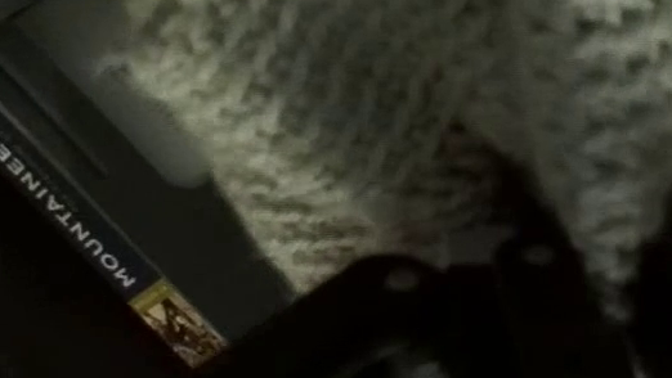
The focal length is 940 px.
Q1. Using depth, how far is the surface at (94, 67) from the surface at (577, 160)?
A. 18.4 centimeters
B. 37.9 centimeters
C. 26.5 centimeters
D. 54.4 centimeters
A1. B. 37.9 centimeters

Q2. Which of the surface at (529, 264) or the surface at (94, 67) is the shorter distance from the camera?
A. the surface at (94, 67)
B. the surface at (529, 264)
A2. B. the surface at (529, 264)

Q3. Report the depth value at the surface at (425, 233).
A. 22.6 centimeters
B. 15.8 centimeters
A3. B. 15.8 centimeters

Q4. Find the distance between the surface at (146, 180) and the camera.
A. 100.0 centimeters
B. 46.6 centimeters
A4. B. 46.6 centimeters

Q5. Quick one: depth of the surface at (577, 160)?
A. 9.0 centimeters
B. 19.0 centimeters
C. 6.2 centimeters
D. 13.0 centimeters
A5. D. 13.0 centimeters

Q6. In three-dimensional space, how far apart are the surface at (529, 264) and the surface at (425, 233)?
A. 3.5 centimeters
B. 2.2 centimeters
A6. A. 3.5 centimeters

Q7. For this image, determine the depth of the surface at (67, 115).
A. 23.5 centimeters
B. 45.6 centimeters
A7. B. 45.6 centimeters

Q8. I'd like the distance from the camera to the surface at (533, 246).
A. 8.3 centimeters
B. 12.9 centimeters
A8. B. 12.9 centimeters

